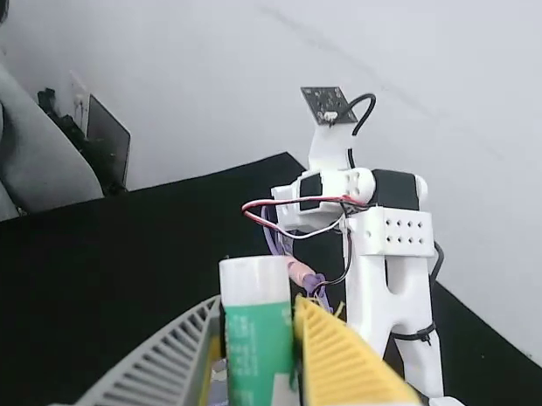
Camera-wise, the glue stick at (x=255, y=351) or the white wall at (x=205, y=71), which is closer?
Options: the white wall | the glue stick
the glue stick
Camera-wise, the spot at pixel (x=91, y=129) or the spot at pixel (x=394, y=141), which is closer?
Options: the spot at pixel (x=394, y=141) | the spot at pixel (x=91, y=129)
the spot at pixel (x=394, y=141)
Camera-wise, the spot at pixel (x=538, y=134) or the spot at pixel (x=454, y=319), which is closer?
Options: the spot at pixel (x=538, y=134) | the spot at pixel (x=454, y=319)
the spot at pixel (x=538, y=134)
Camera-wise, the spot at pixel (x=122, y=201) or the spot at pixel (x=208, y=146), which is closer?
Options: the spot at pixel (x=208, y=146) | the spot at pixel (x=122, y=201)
the spot at pixel (x=122, y=201)
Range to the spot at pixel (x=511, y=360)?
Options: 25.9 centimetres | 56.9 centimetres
56.9 centimetres
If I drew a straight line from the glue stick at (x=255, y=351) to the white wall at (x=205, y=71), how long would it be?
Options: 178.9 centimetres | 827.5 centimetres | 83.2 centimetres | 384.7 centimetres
83.2 centimetres
